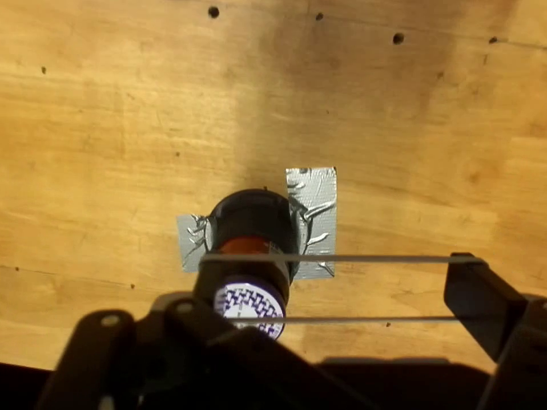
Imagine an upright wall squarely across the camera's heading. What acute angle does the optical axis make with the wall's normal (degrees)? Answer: ~65 deg
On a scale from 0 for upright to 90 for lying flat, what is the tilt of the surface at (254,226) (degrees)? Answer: ~2 deg
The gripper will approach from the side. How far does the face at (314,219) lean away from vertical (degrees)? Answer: ~84 deg
